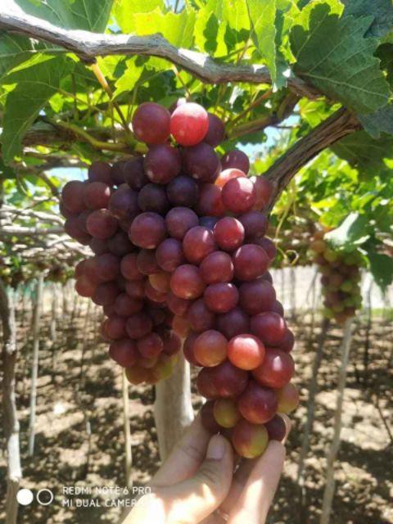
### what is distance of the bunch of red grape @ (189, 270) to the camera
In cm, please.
41.0 centimeters.

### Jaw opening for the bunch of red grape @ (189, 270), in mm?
112 millimeters.

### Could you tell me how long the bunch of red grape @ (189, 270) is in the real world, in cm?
22.0 centimeters.

